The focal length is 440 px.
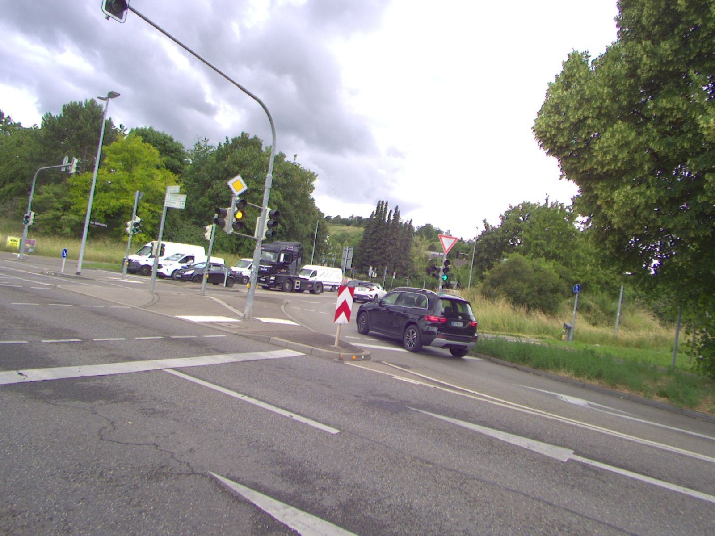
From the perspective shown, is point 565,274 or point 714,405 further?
point 565,274

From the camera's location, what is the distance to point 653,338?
80.5ft

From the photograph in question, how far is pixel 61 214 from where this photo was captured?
148 feet

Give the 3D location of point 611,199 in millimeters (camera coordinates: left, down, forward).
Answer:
(-5835, -1499, 9952)

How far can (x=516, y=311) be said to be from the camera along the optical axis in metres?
25.7

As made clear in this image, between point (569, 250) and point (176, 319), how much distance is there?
1239 inches

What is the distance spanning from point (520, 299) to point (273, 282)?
17318 millimetres

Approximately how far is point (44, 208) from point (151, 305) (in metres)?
43.4

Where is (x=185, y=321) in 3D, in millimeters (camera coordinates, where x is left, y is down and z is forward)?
(4140, 1248, 10737)

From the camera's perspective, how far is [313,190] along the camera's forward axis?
214ft

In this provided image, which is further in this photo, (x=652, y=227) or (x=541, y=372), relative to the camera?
(x=541, y=372)

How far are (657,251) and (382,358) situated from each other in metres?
8.50

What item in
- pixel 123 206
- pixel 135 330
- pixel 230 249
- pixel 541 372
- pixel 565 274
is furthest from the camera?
pixel 230 249

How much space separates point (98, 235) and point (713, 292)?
171ft

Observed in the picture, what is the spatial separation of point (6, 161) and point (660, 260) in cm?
6299

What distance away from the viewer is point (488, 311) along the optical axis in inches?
894

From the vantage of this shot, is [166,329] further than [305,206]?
No

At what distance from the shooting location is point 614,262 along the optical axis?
1190 cm

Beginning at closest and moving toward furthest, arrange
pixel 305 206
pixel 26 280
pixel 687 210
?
pixel 687 210, pixel 26 280, pixel 305 206

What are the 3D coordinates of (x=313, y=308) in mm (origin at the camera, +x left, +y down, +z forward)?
(2132, 1894, 21248)

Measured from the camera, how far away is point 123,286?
19066mm

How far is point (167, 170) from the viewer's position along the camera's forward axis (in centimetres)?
6415

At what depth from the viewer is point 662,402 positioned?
9105 mm
